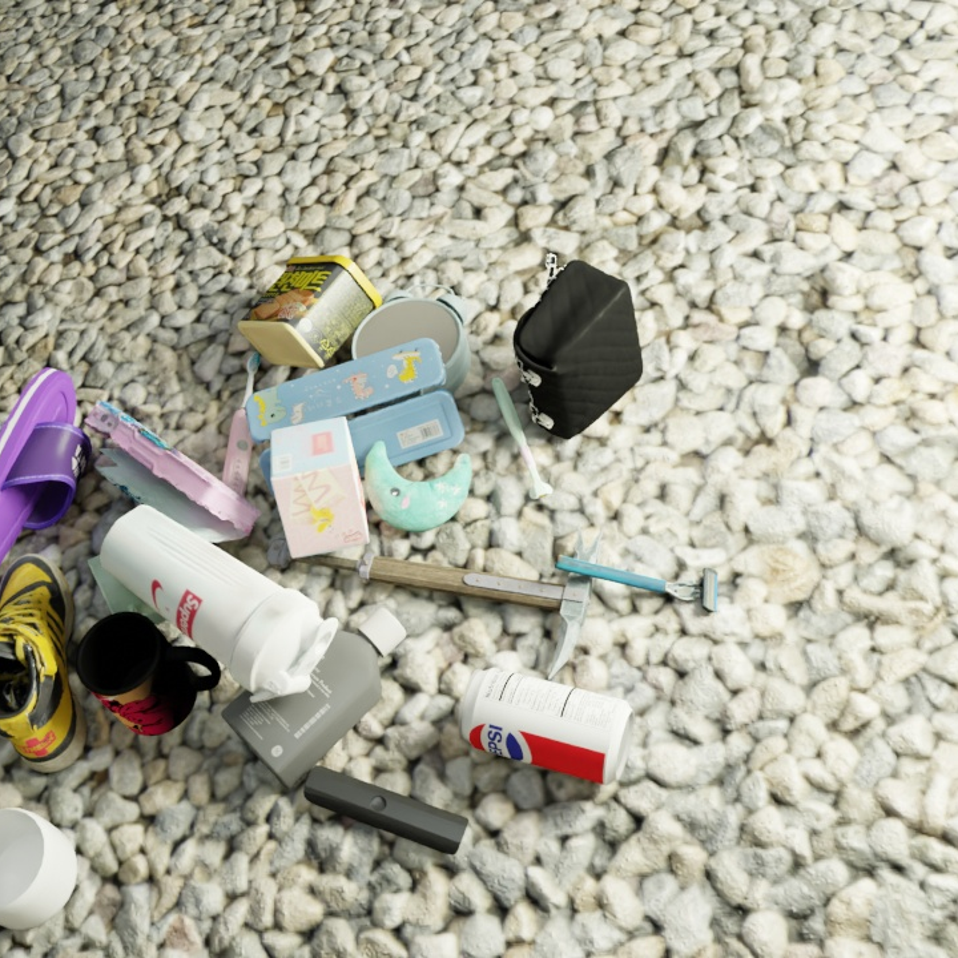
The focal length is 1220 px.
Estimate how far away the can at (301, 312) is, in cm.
130.6
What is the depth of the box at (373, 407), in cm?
122.2
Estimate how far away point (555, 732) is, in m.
0.980
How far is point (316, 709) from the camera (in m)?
1.077
